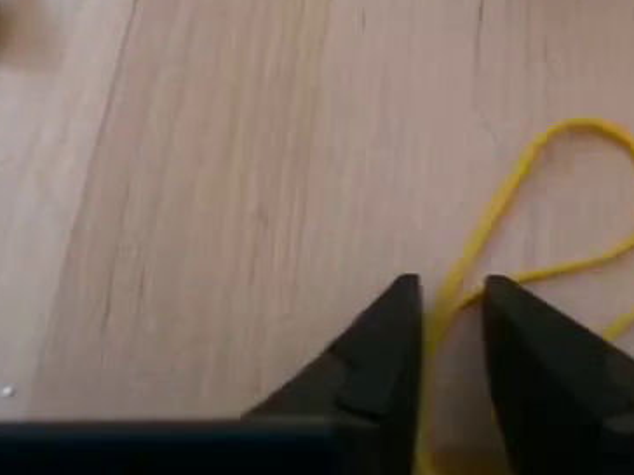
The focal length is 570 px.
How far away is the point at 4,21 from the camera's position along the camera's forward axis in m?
0.121

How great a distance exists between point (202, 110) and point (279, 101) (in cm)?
1.5

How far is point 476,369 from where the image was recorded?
9.4 cm

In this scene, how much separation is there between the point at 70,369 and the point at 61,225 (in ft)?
0.083

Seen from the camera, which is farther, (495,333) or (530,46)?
(530,46)

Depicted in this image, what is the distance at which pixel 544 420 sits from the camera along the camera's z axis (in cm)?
6.9

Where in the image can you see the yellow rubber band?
(608, 258)

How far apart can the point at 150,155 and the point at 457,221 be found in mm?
58

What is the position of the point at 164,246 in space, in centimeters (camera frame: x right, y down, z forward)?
(-2.6, 0.1, 10.5)

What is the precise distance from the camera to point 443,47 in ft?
0.361

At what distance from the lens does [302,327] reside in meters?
0.099

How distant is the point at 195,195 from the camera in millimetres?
107

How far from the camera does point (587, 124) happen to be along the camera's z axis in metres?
0.103

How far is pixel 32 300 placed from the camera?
10.5 cm

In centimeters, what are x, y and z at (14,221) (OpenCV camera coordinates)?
(-5.3, -0.3, 10.9)
